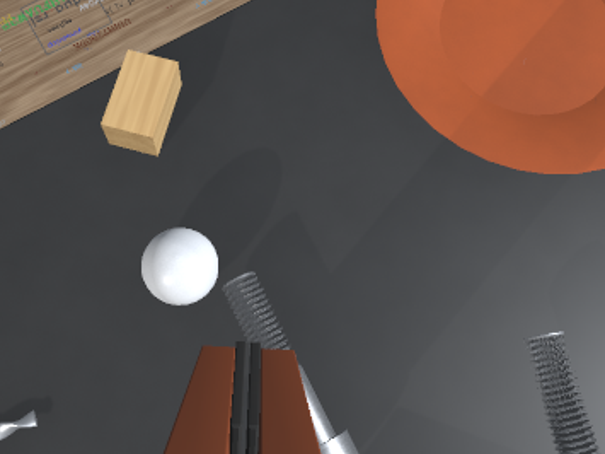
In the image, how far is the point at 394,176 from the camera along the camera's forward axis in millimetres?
401

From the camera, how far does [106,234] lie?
14.79 inches

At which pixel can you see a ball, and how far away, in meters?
[179,267], 0.335 meters

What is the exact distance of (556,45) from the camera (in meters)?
0.430

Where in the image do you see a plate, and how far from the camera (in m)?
(537, 33), 0.431 m

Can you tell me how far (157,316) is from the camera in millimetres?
366

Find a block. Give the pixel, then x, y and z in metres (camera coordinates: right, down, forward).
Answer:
(142,103), at (-0.088, -0.068, 0.369)

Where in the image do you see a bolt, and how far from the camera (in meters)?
(270, 337), 0.348 meters

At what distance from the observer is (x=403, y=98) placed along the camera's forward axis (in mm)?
415

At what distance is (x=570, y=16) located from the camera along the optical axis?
0.436 metres

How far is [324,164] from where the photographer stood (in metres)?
0.399
